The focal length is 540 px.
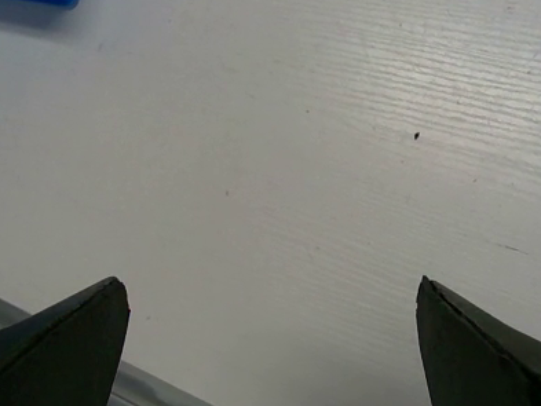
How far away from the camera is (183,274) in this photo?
0.354 m

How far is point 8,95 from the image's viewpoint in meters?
0.419

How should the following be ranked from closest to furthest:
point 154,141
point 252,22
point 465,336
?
point 465,336, point 252,22, point 154,141

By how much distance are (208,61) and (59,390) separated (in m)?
0.277

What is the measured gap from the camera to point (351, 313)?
1.016ft

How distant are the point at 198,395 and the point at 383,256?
0.152 meters

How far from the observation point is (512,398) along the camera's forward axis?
3.22 inches

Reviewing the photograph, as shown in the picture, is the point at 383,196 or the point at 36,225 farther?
the point at 36,225

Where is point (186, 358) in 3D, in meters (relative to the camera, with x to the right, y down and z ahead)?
(-0.055, 0.102, 0.351)

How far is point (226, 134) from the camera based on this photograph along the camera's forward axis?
34.6cm

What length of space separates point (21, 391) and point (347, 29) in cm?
27.7

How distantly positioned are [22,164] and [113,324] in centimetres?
31.5

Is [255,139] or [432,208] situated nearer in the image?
[432,208]

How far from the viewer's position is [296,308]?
323 mm

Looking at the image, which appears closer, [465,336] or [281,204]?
[465,336]

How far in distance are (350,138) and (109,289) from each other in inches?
8.16

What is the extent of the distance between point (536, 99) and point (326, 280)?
0.150 metres

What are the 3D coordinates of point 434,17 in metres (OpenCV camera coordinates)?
(0.091, -0.103, 0.299)

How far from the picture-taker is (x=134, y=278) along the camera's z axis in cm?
36.9

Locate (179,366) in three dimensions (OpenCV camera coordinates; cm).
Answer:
(-6.0, 10.8, 35.3)

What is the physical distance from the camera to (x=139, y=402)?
0.368 metres

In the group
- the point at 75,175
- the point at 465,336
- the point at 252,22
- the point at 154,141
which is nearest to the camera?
the point at 465,336

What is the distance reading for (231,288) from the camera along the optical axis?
34.0 centimetres
